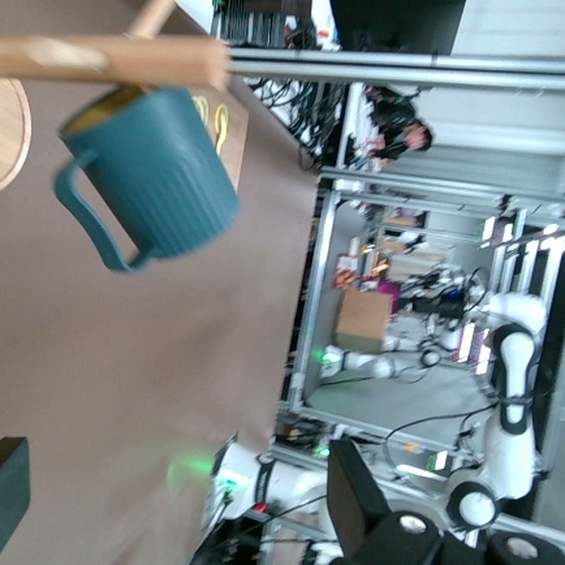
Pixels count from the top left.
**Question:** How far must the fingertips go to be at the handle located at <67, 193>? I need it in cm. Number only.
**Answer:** 16

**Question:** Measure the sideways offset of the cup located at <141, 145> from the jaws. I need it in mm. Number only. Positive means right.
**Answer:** -29

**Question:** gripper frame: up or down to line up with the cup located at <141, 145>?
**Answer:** up

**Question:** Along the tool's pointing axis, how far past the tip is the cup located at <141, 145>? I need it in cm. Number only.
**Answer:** 12

